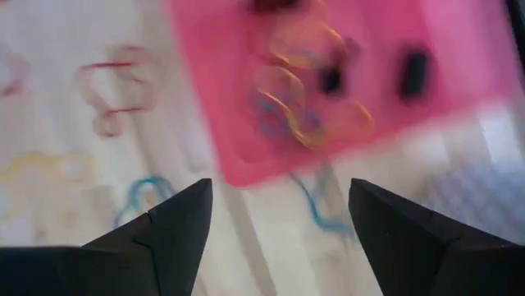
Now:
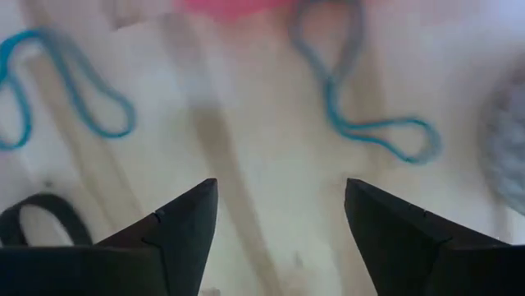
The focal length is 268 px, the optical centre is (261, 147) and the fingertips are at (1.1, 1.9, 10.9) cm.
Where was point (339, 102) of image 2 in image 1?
[319, 207]
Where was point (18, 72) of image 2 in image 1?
[139, 200]
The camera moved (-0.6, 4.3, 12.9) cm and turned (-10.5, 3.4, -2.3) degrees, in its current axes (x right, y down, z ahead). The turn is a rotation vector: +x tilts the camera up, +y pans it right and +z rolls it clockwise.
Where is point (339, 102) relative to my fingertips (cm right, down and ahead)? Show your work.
Match in image 1: (319, 207)
Lens distortion: small
Without the rotation = (319, 207) rotated by (10.5, -3.4, 2.3) degrees = (300, 158)
Parallax in y = 158 - 102 = 56 px
Pixels from centre = 158 - 147 = 11 px
Depth = (focal length * move down - pixels from centre * move ahead) / parallax = (268 * 4.3 - 11 * 12.9) / 56 = (1152.4 - 141.9) / 56 = 1010.5 / 56 = 18.0 cm
Right of the camera = (x - centre x) * depth / focal length = (339 - 261) * 18.0 / 268 = 5.2 cm
Down from the camera = (y - centre y) * depth / focal length = (102 - 147) * 18.0 / 268 = -3.0 cm
From the fingertips = (right, down, depth) - fingertips = (5.2, -3.0, 18.0) - (1.1, 1.9, 10.9) = (4.1, -4.9, 7.1) cm
Between the fingers? no
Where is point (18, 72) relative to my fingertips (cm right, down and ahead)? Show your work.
Match in image 1: (139, 200)
Lens distortion: small
Without the rotation = (139, 200) rotated by (10.5, -3.4, 2.3) degrees = (121, 146)
Parallax in x = 121 - 18 = 103 px
Pixels from centre = 121 - 261 = -140 px
Depth = (focal length * move right - pixels from centre * move ahead) / parallax = (268 * (-0.6) - (-140) * 12.9) / 103 = (-160.8 - (-1806)) / 103 = 1645.2 / 103 = 16.0 cm
Right of the camera: about -14.7 cm
Down from the camera: about -4.5 cm
From the fingertips = (right, down, depth) - fingertips = (-14.7, -4.5, 16.0) - (1.1, 1.9, 10.9) = (-15.8, -6.4, 5.1) cm
Between the fingers? no
